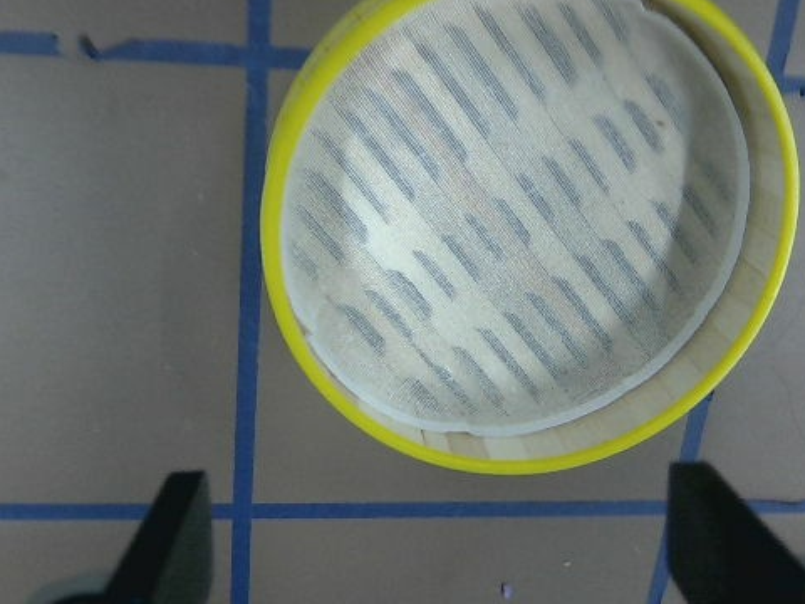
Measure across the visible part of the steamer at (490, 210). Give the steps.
True span ≈ 22.3 cm
Edges: (262, 202), (797, 222)
Span in pixels = √((797 - 262)² + (222 - 202)²) = 535 px
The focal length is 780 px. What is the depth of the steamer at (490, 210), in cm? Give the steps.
Depth = focal length · true span / span in pixels = 780 · 22.3 / 535 = 32.5 cm
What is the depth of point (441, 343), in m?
0.36
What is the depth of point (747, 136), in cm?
33.5
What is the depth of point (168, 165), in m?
0.35
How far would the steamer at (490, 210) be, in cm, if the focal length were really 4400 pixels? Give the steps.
Depth = focal length · true span / span in pixels = 4400 · 22.3 / 535 = 183.4 cm
